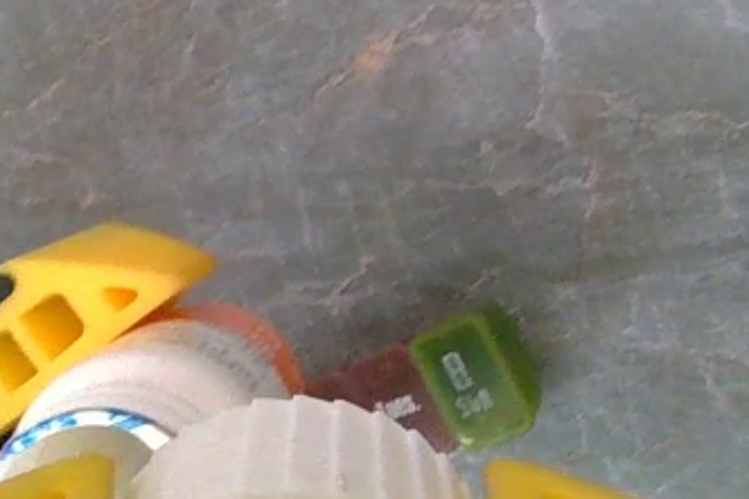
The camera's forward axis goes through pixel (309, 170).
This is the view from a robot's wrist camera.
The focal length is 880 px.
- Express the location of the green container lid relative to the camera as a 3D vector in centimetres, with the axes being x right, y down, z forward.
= (5.1, 5.9, 27.6)
